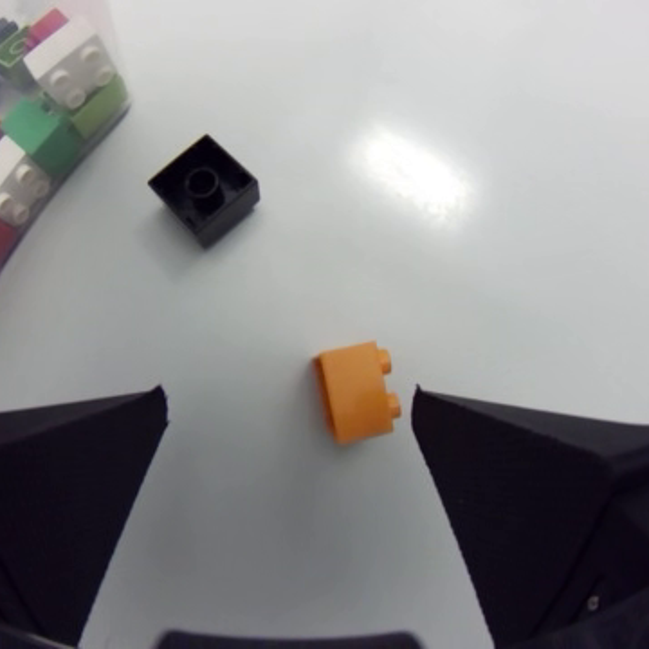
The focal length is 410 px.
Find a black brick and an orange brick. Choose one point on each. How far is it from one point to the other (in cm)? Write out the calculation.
Black brick: at (206, 188), depth ≈ 16.4 cm
Orange brick: at (359, 392), depth ≈ 12.8 cm
Offset across the image ≈ 9.5 cm
Depth offset = 16.4 − 12.8 = 3.6 cm
Straight-line distance = √(offset across the image² + depth offset²) = √(9.5² + 3.6²) = 10.2 cm
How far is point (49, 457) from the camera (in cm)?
6.1
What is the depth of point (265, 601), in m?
0.141
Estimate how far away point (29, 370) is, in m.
0.159
